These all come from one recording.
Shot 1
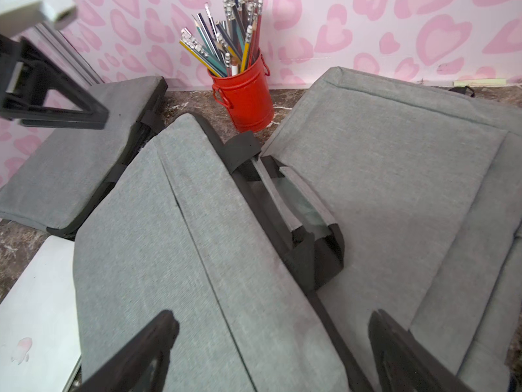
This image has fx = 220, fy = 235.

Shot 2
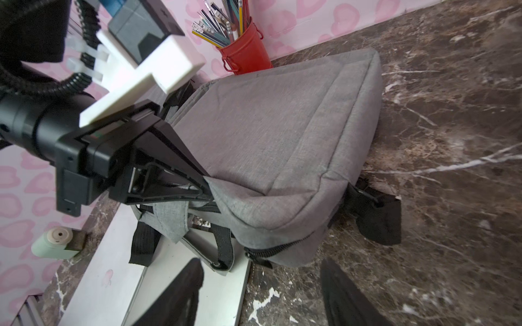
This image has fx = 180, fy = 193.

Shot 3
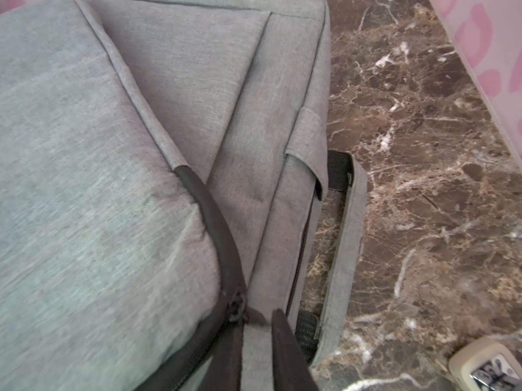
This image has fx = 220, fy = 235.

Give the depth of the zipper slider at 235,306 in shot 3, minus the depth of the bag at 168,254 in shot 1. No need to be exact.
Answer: -0.15 meters
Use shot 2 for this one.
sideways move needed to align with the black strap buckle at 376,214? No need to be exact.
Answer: 0.10 meters right
